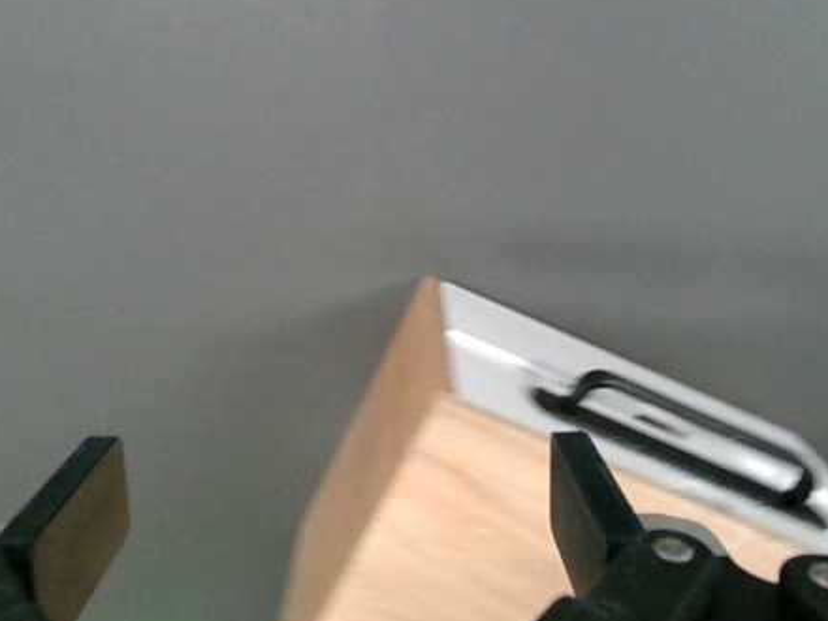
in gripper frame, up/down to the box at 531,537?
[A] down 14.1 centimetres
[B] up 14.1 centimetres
A
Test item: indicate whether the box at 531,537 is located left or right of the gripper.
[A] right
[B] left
A
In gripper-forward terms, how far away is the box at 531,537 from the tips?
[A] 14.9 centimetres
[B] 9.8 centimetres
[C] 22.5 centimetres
C
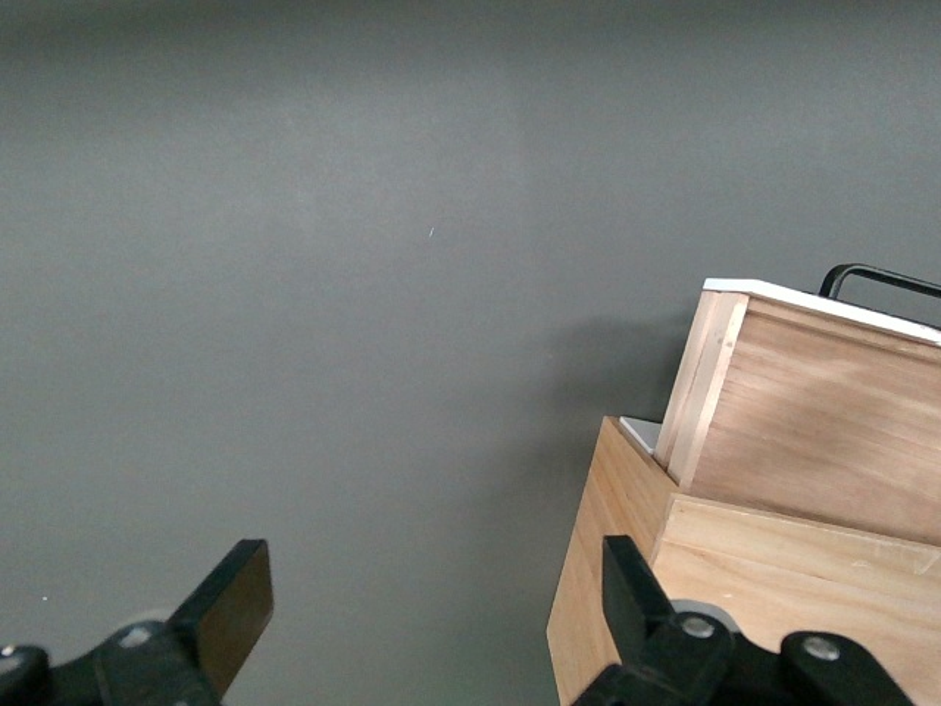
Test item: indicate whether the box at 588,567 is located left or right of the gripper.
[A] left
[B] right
B
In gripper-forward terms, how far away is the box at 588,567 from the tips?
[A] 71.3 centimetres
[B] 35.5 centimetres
B
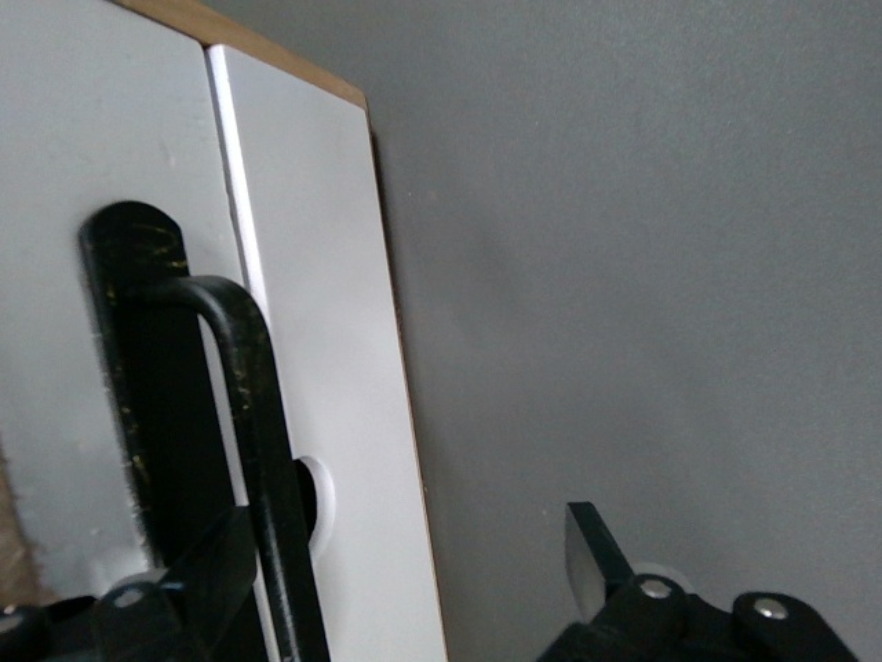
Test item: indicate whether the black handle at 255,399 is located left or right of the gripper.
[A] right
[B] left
B
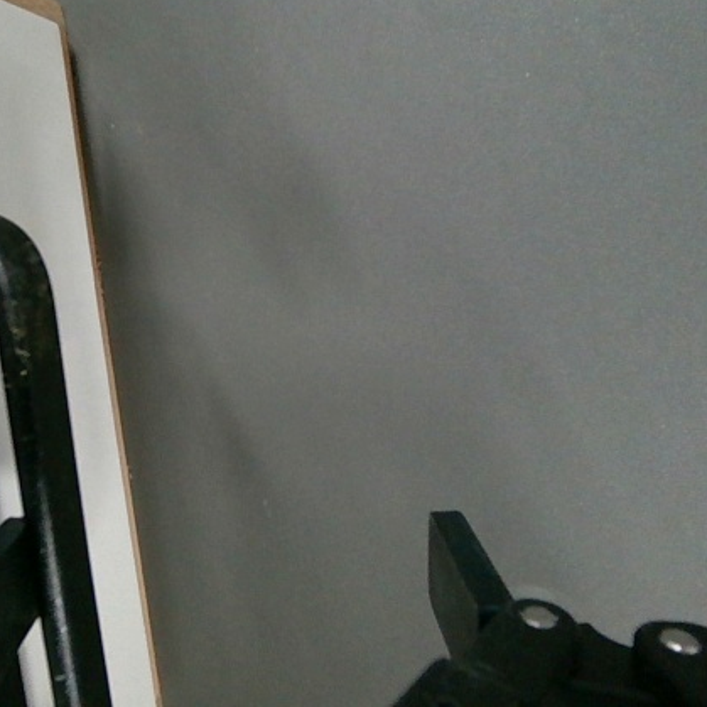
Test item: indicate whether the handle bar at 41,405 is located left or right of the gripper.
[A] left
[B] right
A
